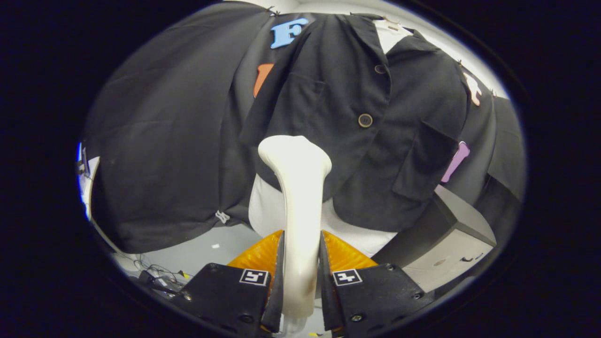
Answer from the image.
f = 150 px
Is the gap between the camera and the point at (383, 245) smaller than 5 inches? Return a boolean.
False

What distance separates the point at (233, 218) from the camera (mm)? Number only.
1307

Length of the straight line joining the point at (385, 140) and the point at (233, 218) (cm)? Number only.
149.7

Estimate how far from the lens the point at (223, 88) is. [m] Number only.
0.663

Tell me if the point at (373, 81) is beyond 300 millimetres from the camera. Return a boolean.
False

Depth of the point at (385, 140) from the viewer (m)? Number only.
0.213

